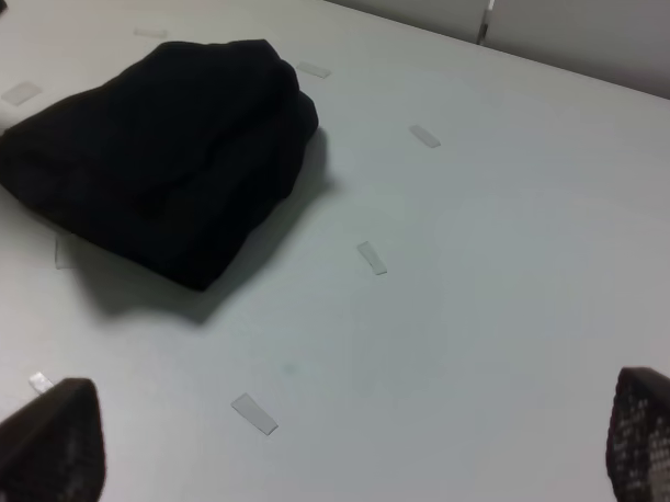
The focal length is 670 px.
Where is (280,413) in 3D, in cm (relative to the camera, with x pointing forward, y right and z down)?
(39.0, -3.2, 9.5)

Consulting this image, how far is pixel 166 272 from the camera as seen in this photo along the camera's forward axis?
16.89 inches

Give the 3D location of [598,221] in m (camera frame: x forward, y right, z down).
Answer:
(0.514, 0.201, -0.022)

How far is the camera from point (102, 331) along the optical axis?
0.414 metres

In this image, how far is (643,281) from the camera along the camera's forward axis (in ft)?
1.573

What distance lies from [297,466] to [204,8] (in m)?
0.474

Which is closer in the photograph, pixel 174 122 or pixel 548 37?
pixel 174 122

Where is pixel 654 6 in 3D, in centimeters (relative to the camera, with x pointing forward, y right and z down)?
(58.4, 27.7, -21.3)

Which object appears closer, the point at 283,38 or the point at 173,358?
the point at 173,358

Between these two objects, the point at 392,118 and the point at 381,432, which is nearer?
the point at 381,432

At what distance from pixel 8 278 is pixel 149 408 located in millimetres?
133

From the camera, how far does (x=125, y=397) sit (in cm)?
38.8

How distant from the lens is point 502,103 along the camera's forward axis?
60.3 cm

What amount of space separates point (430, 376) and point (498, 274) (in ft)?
0.332

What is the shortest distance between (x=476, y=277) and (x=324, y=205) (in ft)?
0.408

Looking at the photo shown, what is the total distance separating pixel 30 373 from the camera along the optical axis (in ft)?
1.283

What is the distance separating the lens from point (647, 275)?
0.484m

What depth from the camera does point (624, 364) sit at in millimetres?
432

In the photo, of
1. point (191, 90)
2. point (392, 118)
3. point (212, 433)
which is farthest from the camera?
point (392, 118)

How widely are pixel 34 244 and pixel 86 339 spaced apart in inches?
3.39

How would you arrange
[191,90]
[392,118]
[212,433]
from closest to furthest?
[212,433]
[191,90]
[392,118]

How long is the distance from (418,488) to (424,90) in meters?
0.366

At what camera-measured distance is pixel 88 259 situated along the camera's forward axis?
44.8cm
